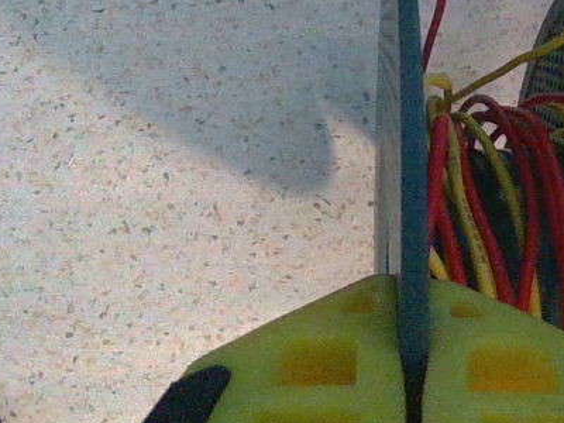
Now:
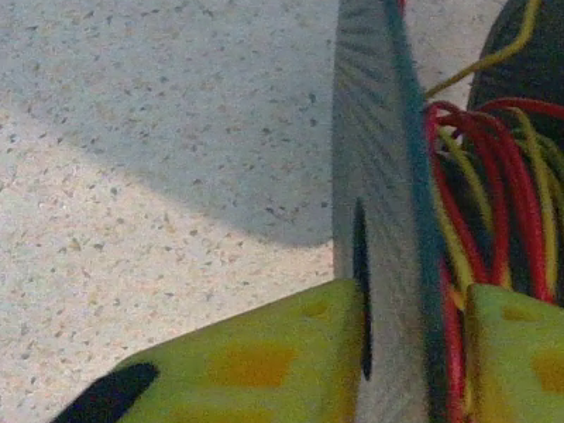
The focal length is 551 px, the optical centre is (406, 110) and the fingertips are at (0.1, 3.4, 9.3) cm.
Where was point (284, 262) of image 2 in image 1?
[327, 259]
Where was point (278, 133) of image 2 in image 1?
[330, 129]
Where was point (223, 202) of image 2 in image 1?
[271, 194]
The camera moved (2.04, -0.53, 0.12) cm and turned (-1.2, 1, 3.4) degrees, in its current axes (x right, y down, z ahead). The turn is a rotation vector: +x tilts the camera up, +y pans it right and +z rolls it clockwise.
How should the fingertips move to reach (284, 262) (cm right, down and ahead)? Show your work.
Same point in image 1: (327, 259)
Lens distortion: small
Without the rotation = (327, 259) rotated by (1.2, -1, -3.4) degrees = (326, 252)
Parallax in x = 326 - 284 = 42 px
Pixels from centre = 326 - 406 = -80 px
Depth = (focal length * move right - pixels from centre * move ahead) / parallax = (551 * 2.04 - (-80) * 0.12) / 42 = (1124.04 - (-9.6)) / 42 = 1133.64 / 42 = 27.0 cm
Right of the camera = (x - centre x) * depth / focal length = (284 - 406) * 27.0 / 551 = -6.0 cm
Down from the camera = (y - centre y) * depth / focal length = (262 - 110) * 27.0 / 551 = 7.4 cm
Offset = (right, down, depth) - fingertips = (-6.0, 7.4, 27.0) - (0.1, 3.4, 9.3) = (-6.1, 4.0, 17.7) cm
Is that point where the fingertips would close? no
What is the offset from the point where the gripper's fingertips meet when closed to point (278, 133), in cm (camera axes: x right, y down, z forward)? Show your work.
Same point in image 1: (330, 129)
Lens distortion: small
Without the rotation = (330, 129) rotated by (1.2, -1, -3.4) degrees = (321, 122)
Parallax in x = 321 - 278 = 43 px
Pixels from centre = 321 - 406 = -85 px
Depth = (focal length * move right - pixels from centre * move ahead) / parallax = (551 * 2.04 - (-85) * 0.12) / 43 = (1124.04 - (-10.2)) / 43 = 1134.24 / 43 = 26.4 cm
Right of the camera = (x - centre x) * depth / focal length = (278 - 406) * 26.4 / 551 = -6.1 cm
Down from the camera = (y - centre y) * depth / focal length = (133 - 110) * 26.4 / 551 = 1.1 cm
Offset = (right, down, depth) - fingertips = (-6.1, 1.1, 26.4) - (0.1, 3.4, 9.3) = (-6.2, -2.3, 17.1) cm
Is that point where the fingertips would close? no
